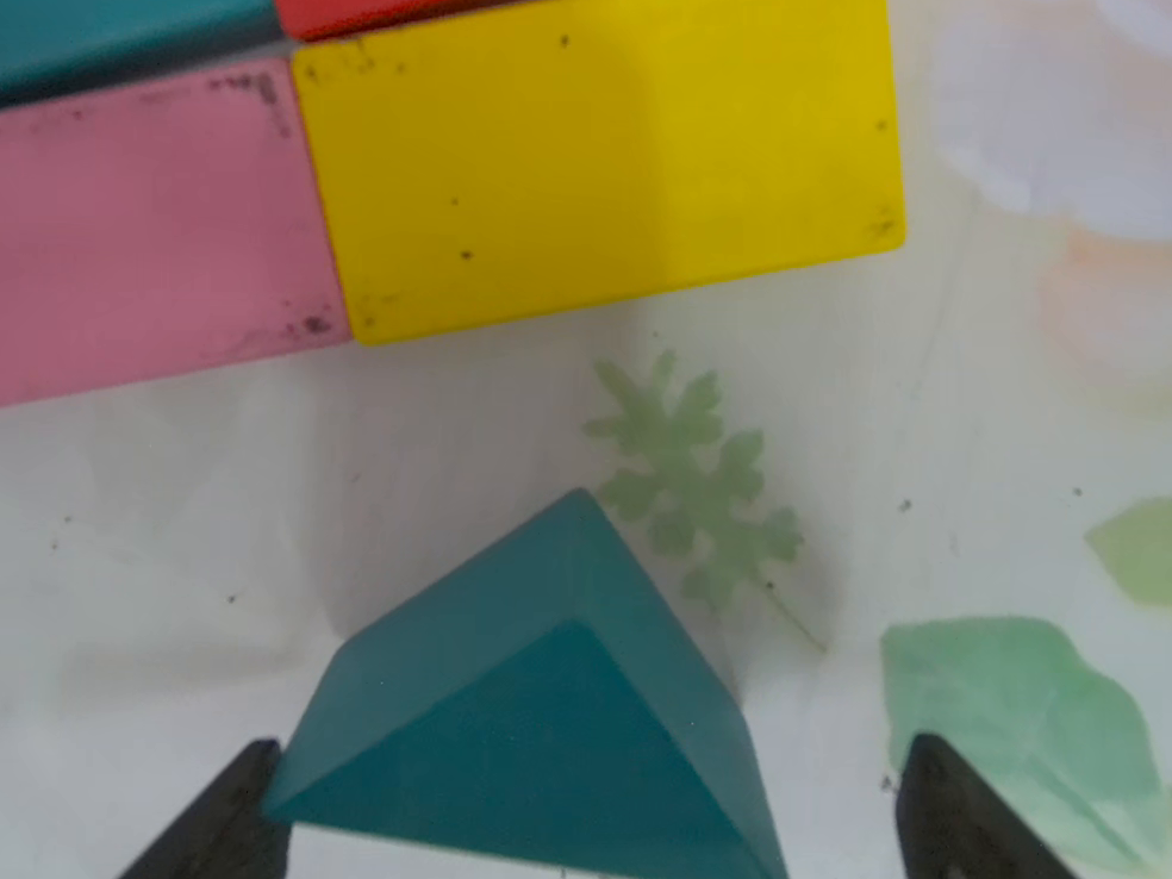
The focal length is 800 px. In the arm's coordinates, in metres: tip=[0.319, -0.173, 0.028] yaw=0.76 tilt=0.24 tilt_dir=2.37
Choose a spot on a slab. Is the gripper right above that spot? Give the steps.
Slab: pixel (85, 242)
Spot straight below the gripper: (605, 789)
Offset right in the picture ≈ -0.054 m
Offset up in the picture ≈ 0.061 m
Picture right, in the arm's axes = (cos(yaw), sin(yaw)) = (cos(0.76), sin(0.76)) = (0.725, 0.689)
Picture up, in the arm's axes = (-sin(yaw), cos(yaw)) = (-0.689, 0.725)
Move = offset right × picture right + offset up × picture up = -0.054 × (0.725, 0.689) + 0.061 × (-0.689, 0.725) = (-0.081, 0.007) m
New position = tip + move = (0.319, -0.173) + (-0.081, 0.007) = (0.238, -0.166) m
Length of the move = √((-0.081)² + 0.007²) = 0.081 m
Lined up (within 0.02 m)? 0.081 ≥ 0.02, so no
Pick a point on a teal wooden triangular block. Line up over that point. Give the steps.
Teal wooden triangular block: pixel (522, 723)
Spot straight below the gripper: (605, 789)
Offset right in the picture ≈ -0.008 m
Offset up in the picture ≈ 0.017 m
Picture right, in the arm's axes = (cos(yaw), sin(yaw)) = (cos(0.76), sin(0.76)) = (0.725, 0.689)
Picture up, in the arm's axes = (-sin(yaw), cos(yaw)) = (-0.689, 0.725)
Move = offset right × picture right + offset up × picture up = -0.008 × (0.725, 0.689) + 0.017 × (-0.689, 0.725) = (-0.018, 0.007) m
New position = tip + move = (0.319, -0.173) + (-0.018, 0.007) = (0.301, -0.166) m
Length of the move = √((-0.018)² + 0.007²) = 0.019 m
Lined up before moving (within 0.02 m)? 0.019 < 0.02, so yes
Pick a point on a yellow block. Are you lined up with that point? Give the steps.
Yellow block: pixel (617, 142)
Spot straight below the gripper: (605, 789)
Offset right in the picture ≈ 0.002 m
Offset up in the picture ≈ 0.070 m
Picture right, in the arm's axes = (cos(yaw), sin(yaw)) = (cos(0.76), sin(0.76)) = (0.725, 0.689)
Picture up, in the arm's axes = (-sin(yaw), cos(yaw)) = (-0.689, 0.725)
Move = offset right × picture right + offset up × picture up = 0.002 × (0.725, 0.689) + 0.070 × (-0.689, 0.725) = (-0.047, 0.052) m
New position = tip + move = (0.319, -0.173) + (-0.047, 0.052) = (0.272, -0.121) m
Length of the move = √((-0.047)² + 0.052²) = 0.070 m
Lined up (within 0.02 m)? 0.070 ≥ 0.02, so no
